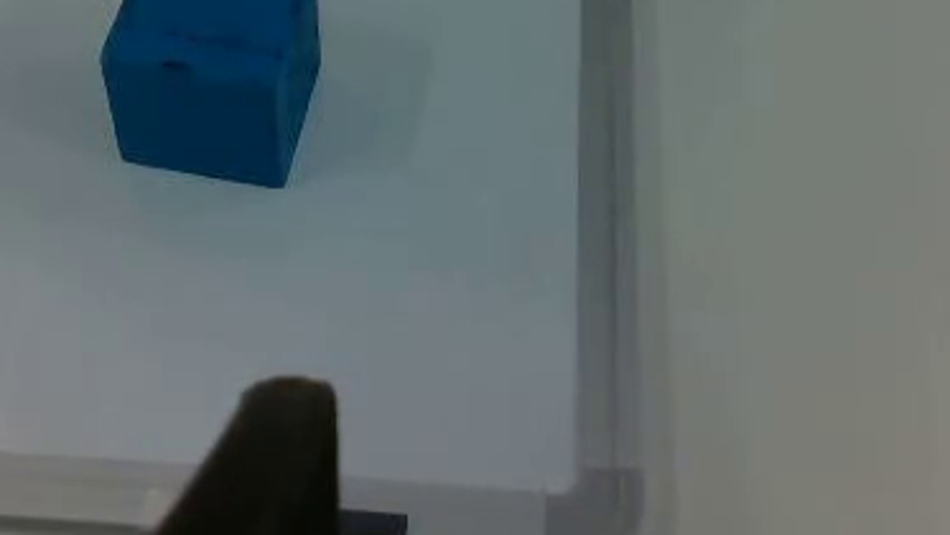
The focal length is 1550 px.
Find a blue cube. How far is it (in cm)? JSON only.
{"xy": [212, 52], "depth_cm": 42.5}
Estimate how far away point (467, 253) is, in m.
0.446
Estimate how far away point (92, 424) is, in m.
0.412
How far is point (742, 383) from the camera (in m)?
0.424
